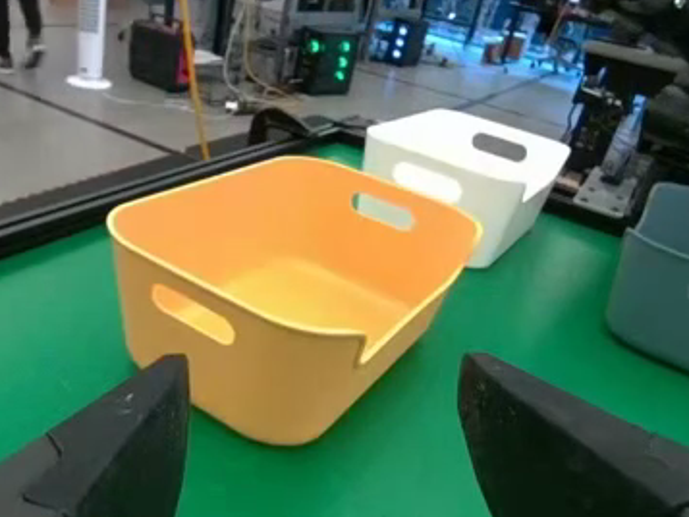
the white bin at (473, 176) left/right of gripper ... right
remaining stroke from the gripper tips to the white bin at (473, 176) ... 37.4 cm
